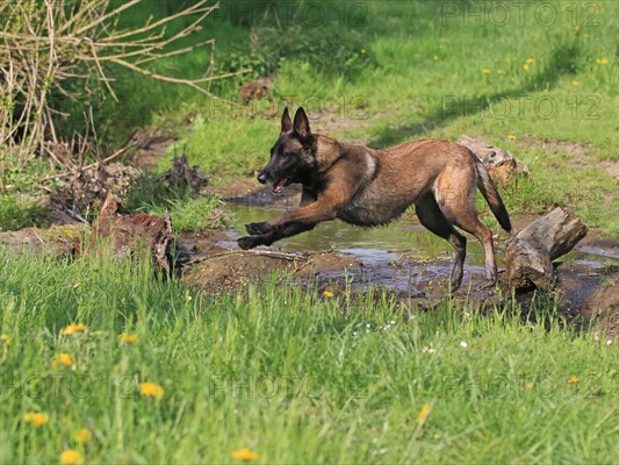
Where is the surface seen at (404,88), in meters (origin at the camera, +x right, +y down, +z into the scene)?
(1.27, -1.91, 29.98)

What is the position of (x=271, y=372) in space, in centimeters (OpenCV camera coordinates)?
(-16, 60, 963)

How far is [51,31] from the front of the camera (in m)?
21.3

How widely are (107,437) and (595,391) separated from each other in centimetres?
306

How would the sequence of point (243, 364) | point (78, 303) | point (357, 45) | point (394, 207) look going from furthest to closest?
point (357, 45), point (394, 207), point (78, 303), point (243, 364)

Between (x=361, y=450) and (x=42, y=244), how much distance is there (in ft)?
31.6

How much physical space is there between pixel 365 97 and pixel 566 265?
1207 centimetres

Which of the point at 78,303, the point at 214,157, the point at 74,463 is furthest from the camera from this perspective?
the point at 214,157

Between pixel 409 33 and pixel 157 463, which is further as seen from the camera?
pixel 409 33

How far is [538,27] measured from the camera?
32.3m

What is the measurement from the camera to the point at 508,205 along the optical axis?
21.9m

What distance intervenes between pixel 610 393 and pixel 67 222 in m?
10.4

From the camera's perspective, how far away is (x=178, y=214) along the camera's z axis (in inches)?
827

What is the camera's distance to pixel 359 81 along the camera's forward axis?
30497 millimetres

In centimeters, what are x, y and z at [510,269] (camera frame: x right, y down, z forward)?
(148, 27, 1659)

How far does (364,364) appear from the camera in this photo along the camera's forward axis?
32.0 ft

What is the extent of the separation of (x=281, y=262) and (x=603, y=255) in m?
2.93

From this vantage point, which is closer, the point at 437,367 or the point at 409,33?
the point at 437,367

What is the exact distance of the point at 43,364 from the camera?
8.85 metres

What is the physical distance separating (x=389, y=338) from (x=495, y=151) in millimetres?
11273

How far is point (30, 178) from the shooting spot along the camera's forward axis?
67.6 feet

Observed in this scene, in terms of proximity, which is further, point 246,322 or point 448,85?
point 448,85

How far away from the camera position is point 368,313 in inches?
513
